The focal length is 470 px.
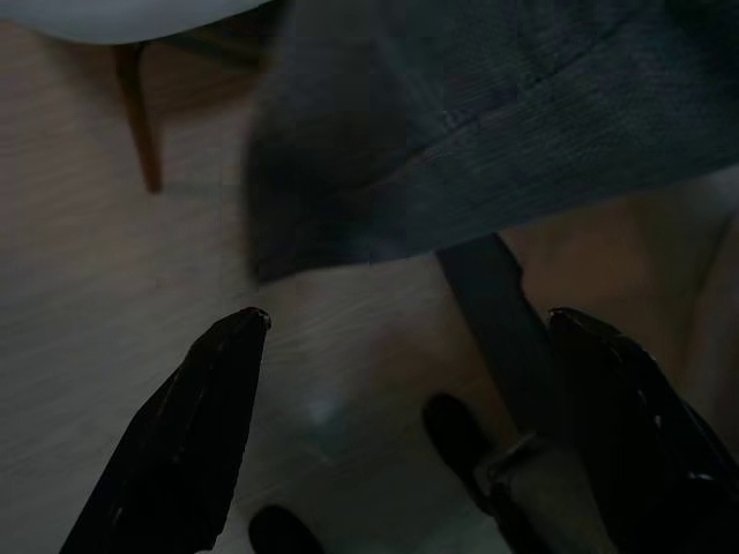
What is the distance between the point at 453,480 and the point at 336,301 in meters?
0.290

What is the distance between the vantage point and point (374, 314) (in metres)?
0.660

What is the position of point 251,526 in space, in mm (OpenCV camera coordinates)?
(-160, 330, 614)

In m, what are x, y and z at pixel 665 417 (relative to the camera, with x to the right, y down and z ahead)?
(0.046, 0.022, 0.073)

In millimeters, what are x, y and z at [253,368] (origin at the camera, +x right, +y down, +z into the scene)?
(-25, 20, 100)

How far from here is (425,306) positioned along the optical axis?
67.2 cm

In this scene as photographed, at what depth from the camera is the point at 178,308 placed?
623 millimetres

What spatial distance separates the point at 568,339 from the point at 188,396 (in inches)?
3.10

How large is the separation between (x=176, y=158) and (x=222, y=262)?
0.549ft

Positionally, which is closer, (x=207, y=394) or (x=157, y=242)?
(x=207, y=394)

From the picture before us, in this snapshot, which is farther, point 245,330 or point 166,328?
point 166,328

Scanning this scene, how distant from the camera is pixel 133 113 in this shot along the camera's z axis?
26.02 inches

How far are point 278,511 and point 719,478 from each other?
25.14 inches

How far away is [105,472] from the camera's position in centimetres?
6.8

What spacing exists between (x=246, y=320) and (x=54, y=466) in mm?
626

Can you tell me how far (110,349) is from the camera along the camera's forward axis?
1.970ft

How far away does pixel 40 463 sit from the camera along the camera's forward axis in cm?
56.5

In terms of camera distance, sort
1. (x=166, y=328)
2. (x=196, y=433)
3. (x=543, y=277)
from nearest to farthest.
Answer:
(x=196, y=433), (x=543, y=277), (x=166, y=328)

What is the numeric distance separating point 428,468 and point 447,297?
236mm

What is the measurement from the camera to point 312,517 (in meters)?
0.599

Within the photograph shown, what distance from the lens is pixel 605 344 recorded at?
8.9 centimetres

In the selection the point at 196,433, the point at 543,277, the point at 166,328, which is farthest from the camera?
the point at 166,328

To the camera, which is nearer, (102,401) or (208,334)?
(208,334)
